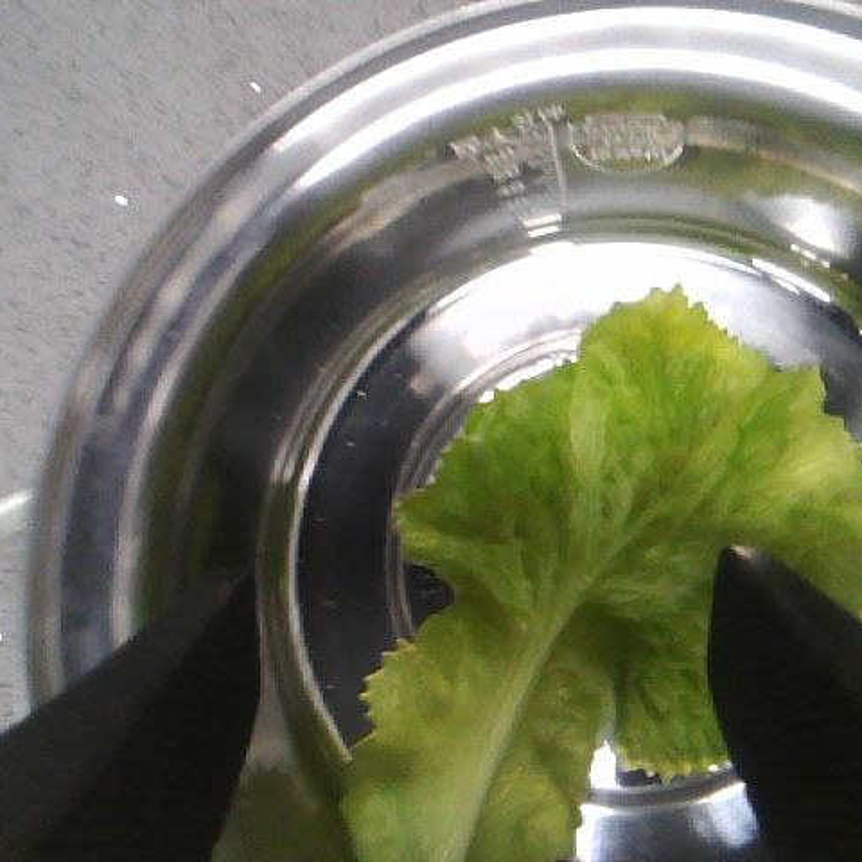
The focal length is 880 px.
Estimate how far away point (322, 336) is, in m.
0.23
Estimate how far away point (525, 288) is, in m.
0.26
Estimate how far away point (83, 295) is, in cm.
36.0
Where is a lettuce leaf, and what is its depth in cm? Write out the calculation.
Position in the image: (577, 516)
Endpoints: (348, 770), (828, 417)
Span in pixels = √((828 − 348)² + (770 − 417)²) = 596 px
True span ≈ 15.6 cm
Depth = focal length × true span / span in pixels = 880 × 15.6 / 596 = 23.0 cm
